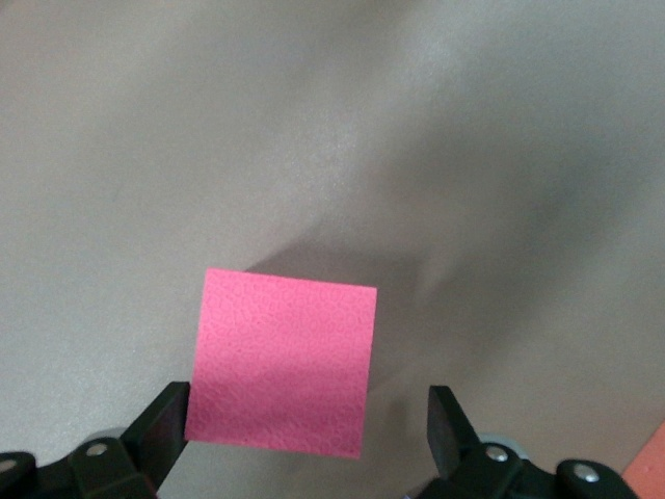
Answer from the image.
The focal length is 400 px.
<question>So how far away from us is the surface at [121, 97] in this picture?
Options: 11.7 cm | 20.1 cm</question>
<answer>20.1 cm</answer>
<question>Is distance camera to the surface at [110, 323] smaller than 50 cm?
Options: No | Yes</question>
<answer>Yes</answer>
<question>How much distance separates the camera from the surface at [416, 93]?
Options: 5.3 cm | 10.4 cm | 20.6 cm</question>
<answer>20.6 cm</answer>
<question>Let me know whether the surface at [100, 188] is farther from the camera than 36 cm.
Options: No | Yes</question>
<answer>No</answer>
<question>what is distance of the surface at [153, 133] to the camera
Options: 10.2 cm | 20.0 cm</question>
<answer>20.0 cm</answer>
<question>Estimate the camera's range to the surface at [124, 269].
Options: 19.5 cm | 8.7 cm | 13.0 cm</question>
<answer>19.5 cm</answer>
